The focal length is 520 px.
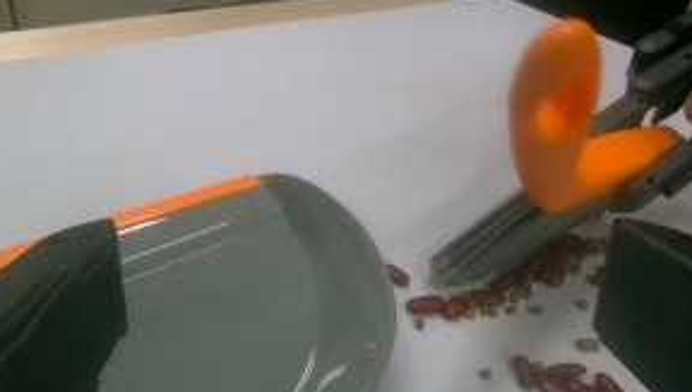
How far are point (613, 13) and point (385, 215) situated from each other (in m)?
0.828

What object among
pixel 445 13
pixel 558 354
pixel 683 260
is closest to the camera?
pixel 683 260

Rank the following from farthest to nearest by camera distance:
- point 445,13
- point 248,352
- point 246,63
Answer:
point 445,13 > point 246,63 > point 248,352

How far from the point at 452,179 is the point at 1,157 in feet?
0.830

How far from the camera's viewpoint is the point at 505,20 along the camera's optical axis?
620 millimetres

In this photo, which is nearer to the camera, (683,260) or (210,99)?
(683,260)

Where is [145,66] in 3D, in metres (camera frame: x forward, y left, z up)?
(0.367, 0.145, 0.093)

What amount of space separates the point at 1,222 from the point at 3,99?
0.382ft

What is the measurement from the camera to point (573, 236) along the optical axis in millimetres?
295

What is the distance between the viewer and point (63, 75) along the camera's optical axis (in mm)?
335

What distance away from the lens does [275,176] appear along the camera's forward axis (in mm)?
267

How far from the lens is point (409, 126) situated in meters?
0.369

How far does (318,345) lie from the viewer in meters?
0.205

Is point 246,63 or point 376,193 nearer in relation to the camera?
point 376,193

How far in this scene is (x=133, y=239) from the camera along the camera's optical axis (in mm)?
223

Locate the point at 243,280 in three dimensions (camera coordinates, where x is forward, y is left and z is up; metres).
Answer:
(0.222, 0.044, -0.036)

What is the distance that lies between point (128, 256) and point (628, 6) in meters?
0.941

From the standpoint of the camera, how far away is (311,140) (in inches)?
12.96

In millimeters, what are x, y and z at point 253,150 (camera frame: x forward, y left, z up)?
(308, 56, 27)

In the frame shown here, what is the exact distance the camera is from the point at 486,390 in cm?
20.5

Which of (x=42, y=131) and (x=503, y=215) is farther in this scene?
(x=42, y=131)

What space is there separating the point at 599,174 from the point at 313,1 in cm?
48.2

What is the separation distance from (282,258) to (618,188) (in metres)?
0.146
